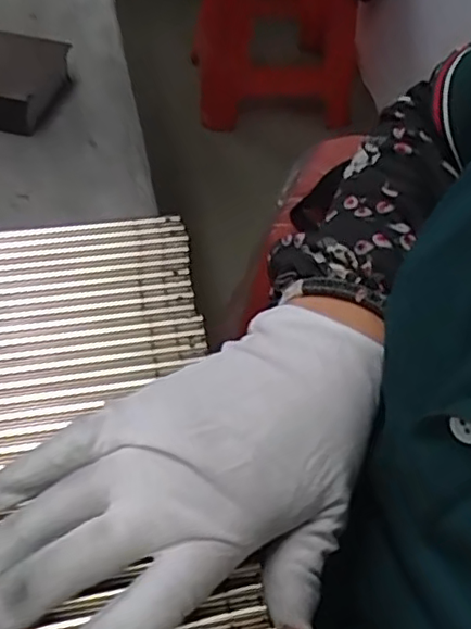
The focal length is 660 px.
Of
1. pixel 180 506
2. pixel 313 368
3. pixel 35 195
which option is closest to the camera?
pixel 180 506

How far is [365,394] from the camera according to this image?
25.5 centimetres

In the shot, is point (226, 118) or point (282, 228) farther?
point (226, 118)

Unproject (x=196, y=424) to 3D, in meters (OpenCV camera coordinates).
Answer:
(-0.014, 0.040, 0.239)

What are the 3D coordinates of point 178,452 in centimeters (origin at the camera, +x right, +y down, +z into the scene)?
(-2.0, 4.9, 23.2)

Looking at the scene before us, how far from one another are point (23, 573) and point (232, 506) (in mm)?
73

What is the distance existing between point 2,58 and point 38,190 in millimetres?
106

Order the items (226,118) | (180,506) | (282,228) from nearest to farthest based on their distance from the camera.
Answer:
(180,506)
(282,228)
(226,118)

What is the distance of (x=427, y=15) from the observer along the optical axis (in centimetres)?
165.2

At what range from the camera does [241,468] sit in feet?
0.750

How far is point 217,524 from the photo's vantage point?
222 millimetres

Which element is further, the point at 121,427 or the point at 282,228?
the point at 282,228

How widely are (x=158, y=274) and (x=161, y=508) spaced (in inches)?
5.47

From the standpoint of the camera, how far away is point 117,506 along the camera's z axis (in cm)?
22.5

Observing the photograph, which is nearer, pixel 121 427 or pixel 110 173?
pixel 121 427

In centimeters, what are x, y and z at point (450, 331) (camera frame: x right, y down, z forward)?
(6.6, 0.5, 20.2)

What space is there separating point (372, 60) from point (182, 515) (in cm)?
154.1

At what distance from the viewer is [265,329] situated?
0.275 metres

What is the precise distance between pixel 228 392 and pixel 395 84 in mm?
1567

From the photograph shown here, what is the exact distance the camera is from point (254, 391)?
247 millimetres

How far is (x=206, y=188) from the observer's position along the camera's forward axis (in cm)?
164.6

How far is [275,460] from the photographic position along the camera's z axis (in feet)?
0.760

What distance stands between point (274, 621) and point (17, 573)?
0.089 meters
